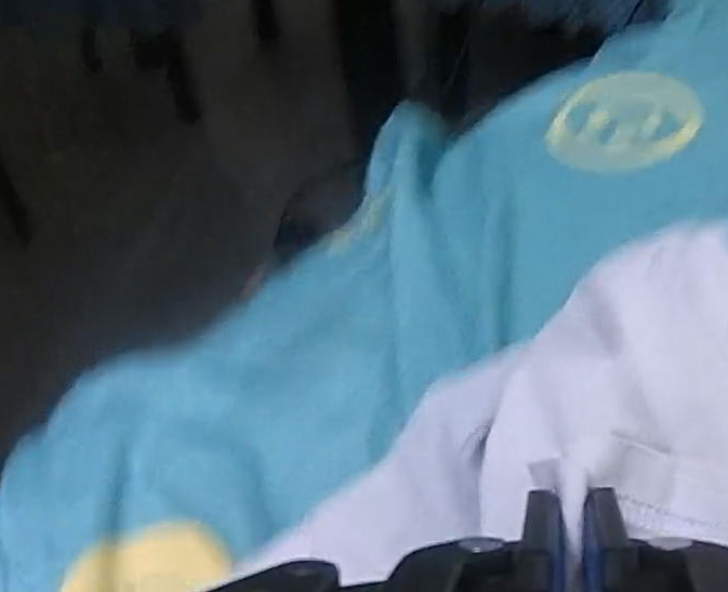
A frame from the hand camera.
[request] How far from the camera would you say the point at [150, 365] is?
[reply] 33.9cm
[request] How far back from the lens is the point at [366, 49]?
[reply] 76.3cm
[request] How much more distant than the point at [392, 273] is the point at [335, 136]?
[reply] 82.4cm
